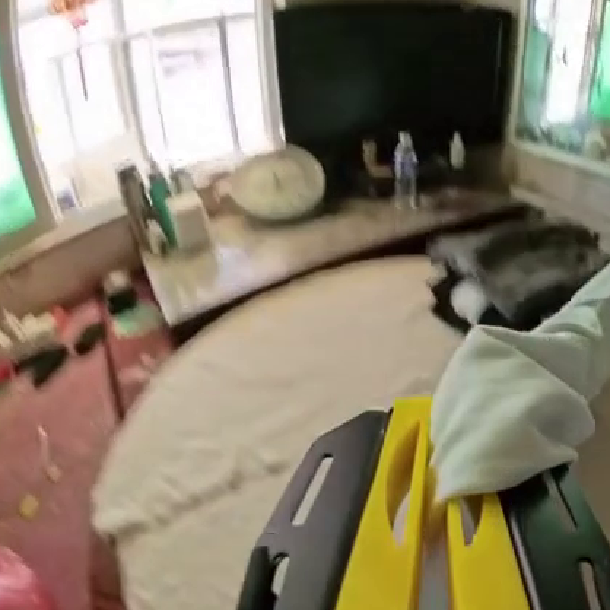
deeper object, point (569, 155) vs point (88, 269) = point (88, 269)
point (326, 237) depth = 4.3ft
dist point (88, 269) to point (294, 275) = 2.9ft
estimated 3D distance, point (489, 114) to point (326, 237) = 2.9ft
